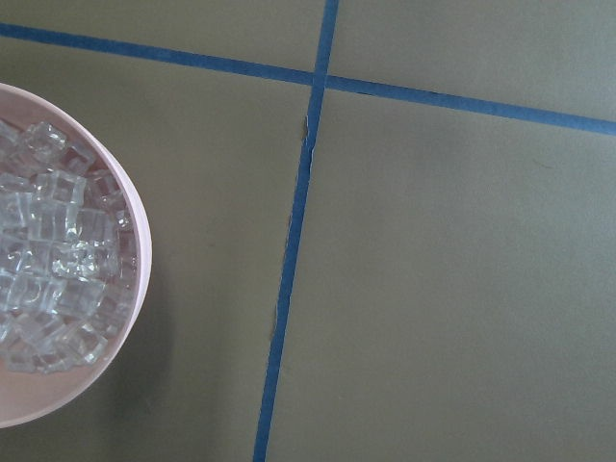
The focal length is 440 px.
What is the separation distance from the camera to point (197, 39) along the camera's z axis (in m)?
0.339

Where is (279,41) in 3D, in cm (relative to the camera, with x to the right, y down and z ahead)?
(-2.3, -14.3, 34.0)

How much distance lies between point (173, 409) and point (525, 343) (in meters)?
0.284

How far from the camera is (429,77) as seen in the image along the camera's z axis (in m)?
0.342

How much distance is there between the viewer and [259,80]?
1.120 feet

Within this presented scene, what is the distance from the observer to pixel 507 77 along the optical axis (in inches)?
13.51

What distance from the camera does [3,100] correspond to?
262mm

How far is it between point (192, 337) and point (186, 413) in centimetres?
6.1

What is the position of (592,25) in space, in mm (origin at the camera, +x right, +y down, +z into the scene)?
(219, -158, 342)

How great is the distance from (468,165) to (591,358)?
0.605ft

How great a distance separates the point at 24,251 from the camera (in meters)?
0.283

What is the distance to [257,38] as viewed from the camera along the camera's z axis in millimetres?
340

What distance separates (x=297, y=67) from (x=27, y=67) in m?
0.207

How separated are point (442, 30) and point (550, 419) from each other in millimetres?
319

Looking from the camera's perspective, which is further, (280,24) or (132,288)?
(280,24)

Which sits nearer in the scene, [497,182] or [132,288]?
[132,288]

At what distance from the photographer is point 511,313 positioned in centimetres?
35.2

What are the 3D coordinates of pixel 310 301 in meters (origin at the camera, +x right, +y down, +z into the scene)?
(0.001, 0.057, 0.350)

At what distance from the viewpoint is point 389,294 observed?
35.1cm

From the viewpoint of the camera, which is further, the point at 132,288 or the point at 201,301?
the point at 201,301

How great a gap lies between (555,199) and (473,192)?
2.58 inches
